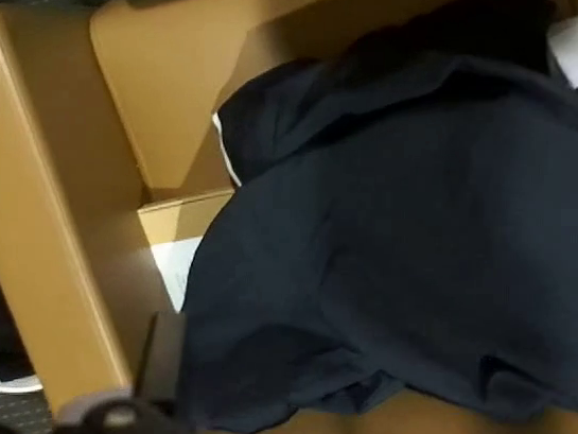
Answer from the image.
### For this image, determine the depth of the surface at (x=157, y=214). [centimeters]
Around 101.2 centimeters.

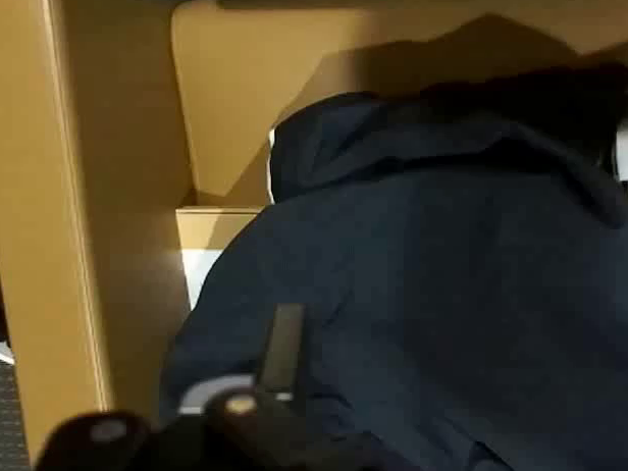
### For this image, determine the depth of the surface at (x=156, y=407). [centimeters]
Around 88.7 centimeters.

